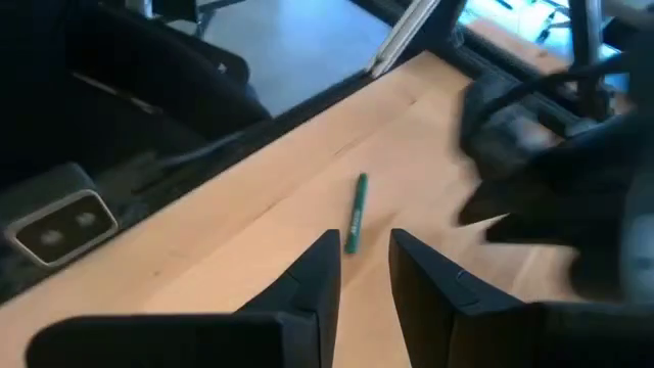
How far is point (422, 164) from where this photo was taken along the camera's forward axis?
32.1 centimetres

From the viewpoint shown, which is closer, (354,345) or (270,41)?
(354,345)

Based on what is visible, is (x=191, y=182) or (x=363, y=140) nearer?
(x=191, y=182)

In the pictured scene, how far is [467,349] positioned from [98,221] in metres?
0.23

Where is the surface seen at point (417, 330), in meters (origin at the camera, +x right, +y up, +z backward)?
(0.020, -0.034, -0.077)

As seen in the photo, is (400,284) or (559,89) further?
(559,89)

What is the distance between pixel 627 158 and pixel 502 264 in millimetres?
140

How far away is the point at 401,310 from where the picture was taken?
0.09 metres

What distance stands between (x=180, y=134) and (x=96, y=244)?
107 mm

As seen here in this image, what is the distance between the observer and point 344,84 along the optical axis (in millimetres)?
367

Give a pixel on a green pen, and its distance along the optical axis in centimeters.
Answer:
(355, 214), 27.2 centimeters

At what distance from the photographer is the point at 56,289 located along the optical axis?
201 millimetres

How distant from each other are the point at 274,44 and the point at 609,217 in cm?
35.1

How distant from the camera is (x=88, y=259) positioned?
0.705ft

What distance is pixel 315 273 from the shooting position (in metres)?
0.07

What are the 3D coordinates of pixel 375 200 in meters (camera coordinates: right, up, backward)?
(0.037, -0.014, -0.286)

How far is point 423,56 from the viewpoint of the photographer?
433 mm

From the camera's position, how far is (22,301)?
19.5cm
